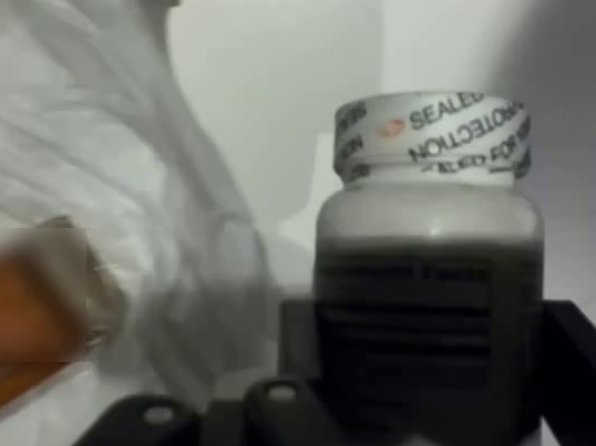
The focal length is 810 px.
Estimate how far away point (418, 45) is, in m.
0.285
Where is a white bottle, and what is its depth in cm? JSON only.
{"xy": [428, 271], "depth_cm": 14.9}
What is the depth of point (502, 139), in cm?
15.7
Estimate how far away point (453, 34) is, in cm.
28.4
